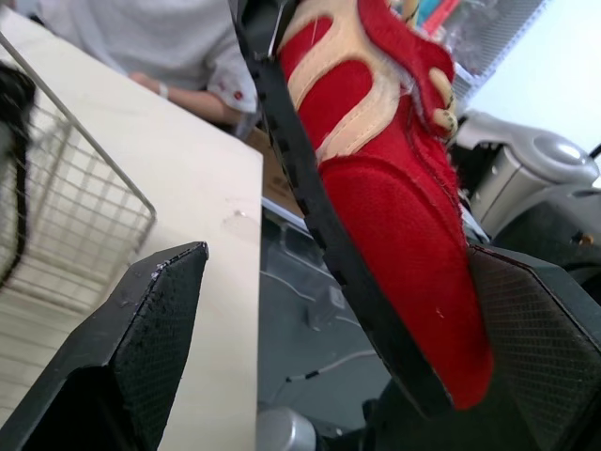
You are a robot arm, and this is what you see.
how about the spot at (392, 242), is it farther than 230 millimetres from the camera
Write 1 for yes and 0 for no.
0
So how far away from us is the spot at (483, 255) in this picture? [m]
0.088 metres
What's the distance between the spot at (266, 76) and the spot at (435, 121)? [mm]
59 millimetres
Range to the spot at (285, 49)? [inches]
5.2 inches
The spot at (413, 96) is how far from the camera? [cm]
11.0 centimetres
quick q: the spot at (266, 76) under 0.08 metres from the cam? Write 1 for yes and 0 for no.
0
